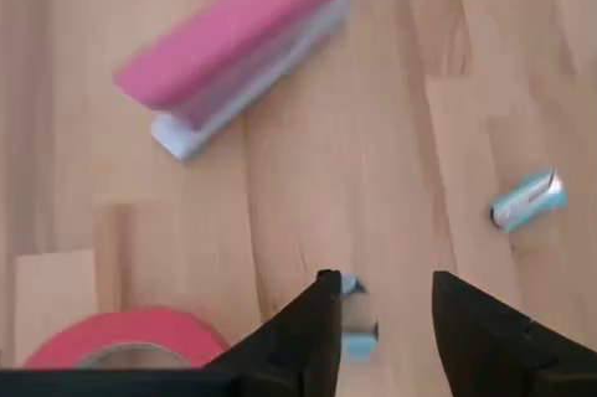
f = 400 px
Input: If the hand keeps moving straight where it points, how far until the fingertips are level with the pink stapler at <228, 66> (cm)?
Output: about 13.3 centimeters
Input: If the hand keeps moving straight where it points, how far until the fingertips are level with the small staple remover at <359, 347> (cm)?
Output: about 10.2 centimeters
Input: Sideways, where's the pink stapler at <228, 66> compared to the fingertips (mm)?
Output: left 77 millimeters
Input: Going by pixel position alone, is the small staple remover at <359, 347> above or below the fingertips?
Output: below
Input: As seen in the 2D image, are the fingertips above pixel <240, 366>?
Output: yes
